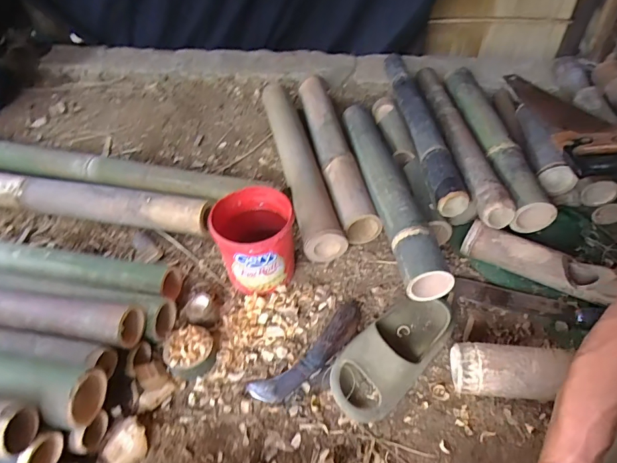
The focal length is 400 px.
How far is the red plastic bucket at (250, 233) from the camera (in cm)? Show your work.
Endpoints: (250, 186), (250, 294)
Actual size ≈ 20.3 cm
Apparent size = 294 − 186 = 108 px
Distance from the camera = focal length × actual size / apparent size = 400 × 20.3 / 108 = 75.2 cm
